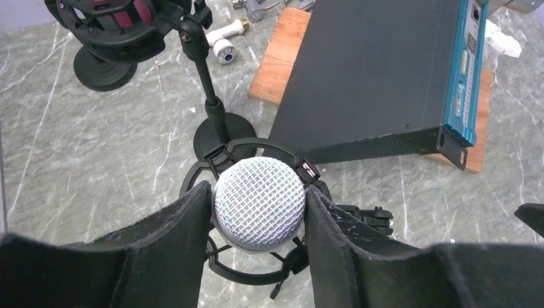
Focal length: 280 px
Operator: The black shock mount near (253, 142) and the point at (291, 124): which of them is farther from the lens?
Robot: point at (291, 124)
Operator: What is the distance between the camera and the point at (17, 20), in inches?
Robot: 20.7
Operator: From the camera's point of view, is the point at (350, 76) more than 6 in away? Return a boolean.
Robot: true
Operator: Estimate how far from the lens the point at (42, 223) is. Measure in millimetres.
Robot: 434
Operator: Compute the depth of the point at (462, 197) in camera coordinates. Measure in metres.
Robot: 0.483
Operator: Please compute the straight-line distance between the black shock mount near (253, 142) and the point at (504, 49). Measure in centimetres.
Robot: 32.8
